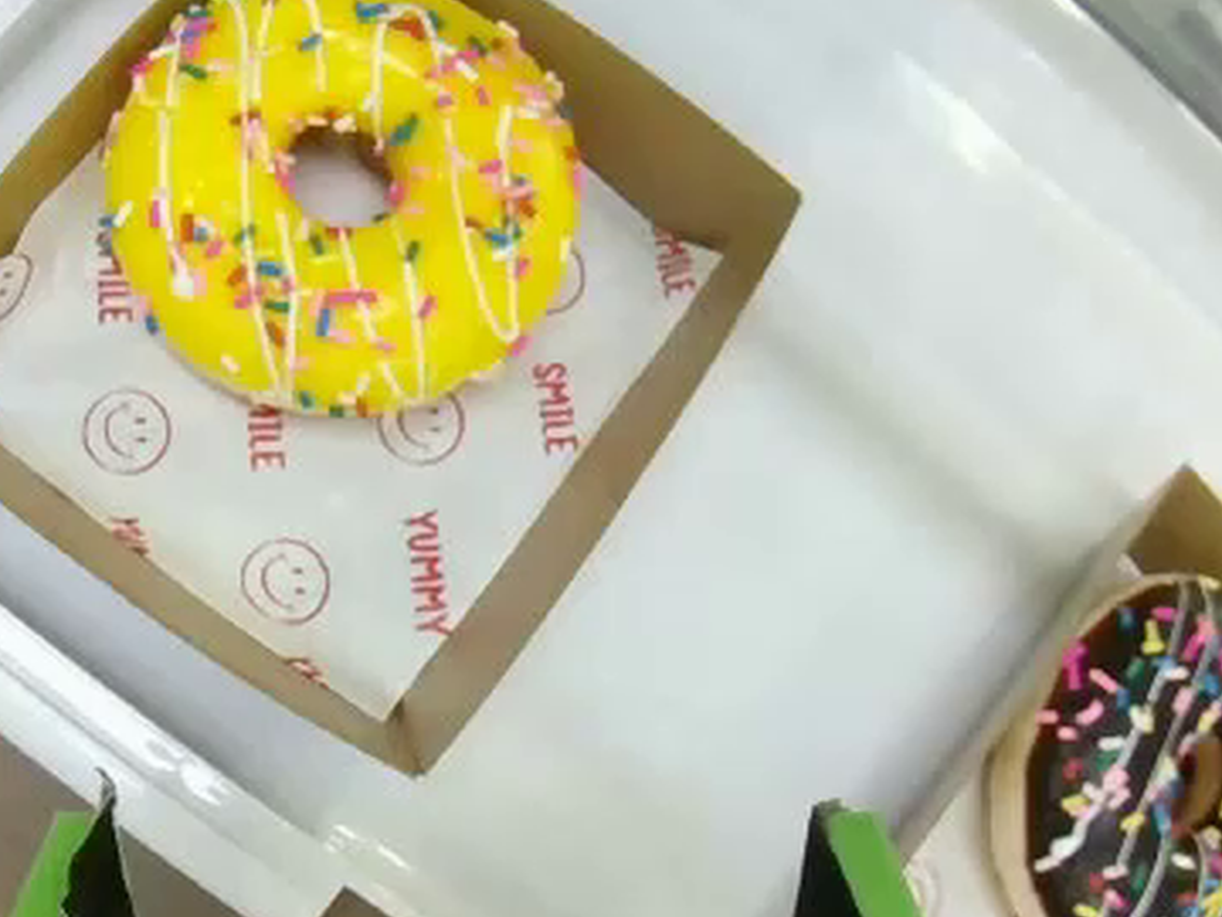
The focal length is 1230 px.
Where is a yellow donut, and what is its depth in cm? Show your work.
Position in the image: (313, 317)
Edge pixels: (106, 190), (575, 190)
Apparent span = 575 - 106 = 469 px
Physical span ≈ 9.0 cm
Depth = focal length · physical span / apparent span = 1230 · 9.0 / 469 = 23.6 cm
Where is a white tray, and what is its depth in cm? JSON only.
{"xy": [1037, 300], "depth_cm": 27.9}
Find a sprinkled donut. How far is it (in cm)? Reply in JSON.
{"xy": [1159, 793], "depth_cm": 22.2}
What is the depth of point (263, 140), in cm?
22.6
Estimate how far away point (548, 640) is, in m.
0.248
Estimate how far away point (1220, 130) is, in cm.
28.6
